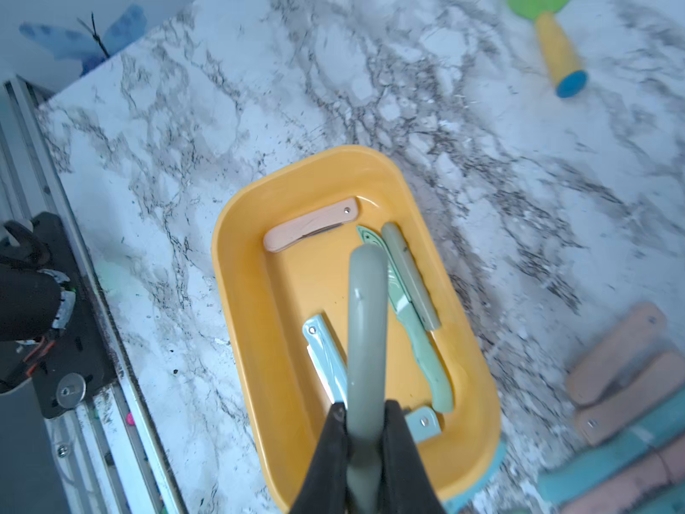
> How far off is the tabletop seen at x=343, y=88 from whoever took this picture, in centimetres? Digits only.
31.9
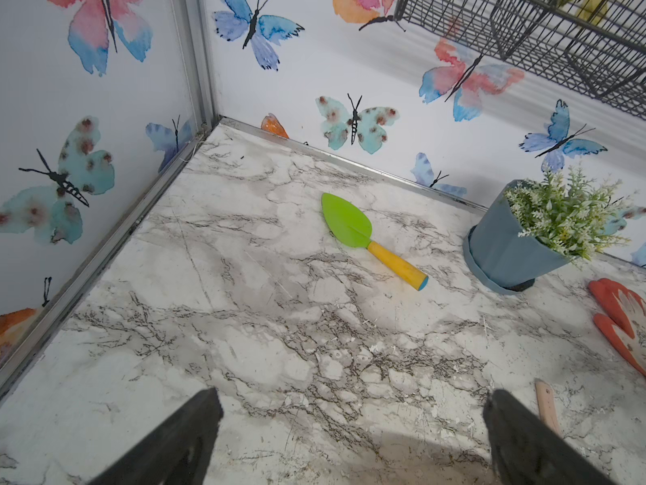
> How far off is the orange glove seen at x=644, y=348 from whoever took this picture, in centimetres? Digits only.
41.0
